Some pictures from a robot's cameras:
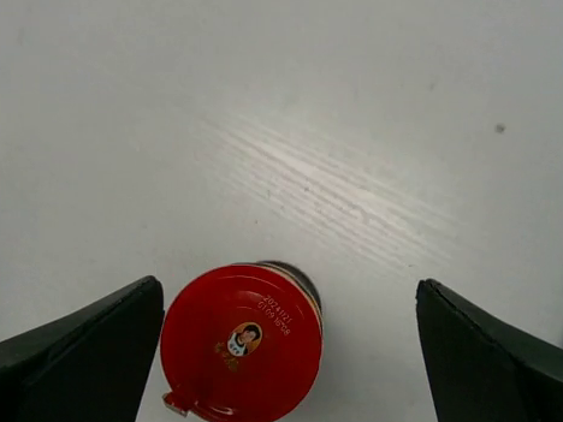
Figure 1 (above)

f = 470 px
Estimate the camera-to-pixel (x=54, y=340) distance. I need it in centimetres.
9.2 centimeters
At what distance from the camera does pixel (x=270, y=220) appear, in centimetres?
32.5 centimeters
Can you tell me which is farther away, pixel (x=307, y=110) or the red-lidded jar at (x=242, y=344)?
pixel (x=307, y=110)
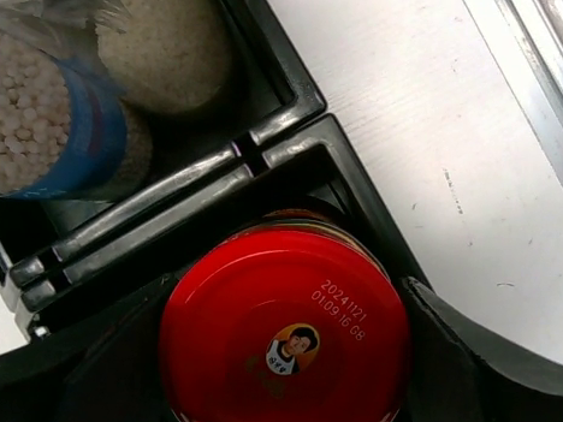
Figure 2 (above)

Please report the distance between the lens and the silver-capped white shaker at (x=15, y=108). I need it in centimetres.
14.4 centimeters
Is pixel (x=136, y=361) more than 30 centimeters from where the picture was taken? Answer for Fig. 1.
no
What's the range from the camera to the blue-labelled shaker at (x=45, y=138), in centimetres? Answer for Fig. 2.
16.3 centimeters
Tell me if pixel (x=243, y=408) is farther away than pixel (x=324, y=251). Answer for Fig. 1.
no
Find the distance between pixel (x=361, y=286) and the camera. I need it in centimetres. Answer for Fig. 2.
10.7 centimeters
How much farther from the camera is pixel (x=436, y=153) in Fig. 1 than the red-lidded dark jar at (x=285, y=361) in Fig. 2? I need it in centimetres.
21.2 centimeters
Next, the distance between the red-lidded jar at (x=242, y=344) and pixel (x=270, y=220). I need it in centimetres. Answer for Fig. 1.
14.7 centimeters
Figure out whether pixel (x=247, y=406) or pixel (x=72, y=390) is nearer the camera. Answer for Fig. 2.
pixel (x=72, y=390)
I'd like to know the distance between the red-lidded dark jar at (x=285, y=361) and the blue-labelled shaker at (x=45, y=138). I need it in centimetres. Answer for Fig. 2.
11.4 centimeters
